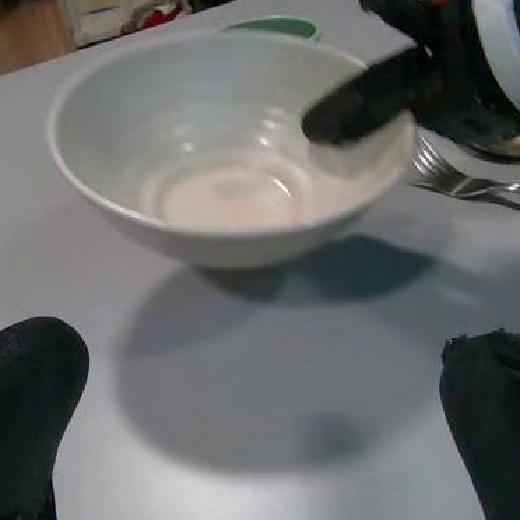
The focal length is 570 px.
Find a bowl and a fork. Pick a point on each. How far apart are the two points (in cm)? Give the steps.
Bowl: pixel (176, 134), depth ≈ 30.8 cm
Fork: pixel (438, 176), depth ≈ 35.0 cm
Offset across the image ≈ 15.9 cm
Depth offset = 35.0 - 30.8 = 4.2 cm
Total distance = sqrt(offset across the image^2 + depth offset^2) = sqrt(15.9^2 + 4.2^2) = 16.4 cm
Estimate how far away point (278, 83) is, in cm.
30.2
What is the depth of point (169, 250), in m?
0.234
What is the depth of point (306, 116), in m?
0.284
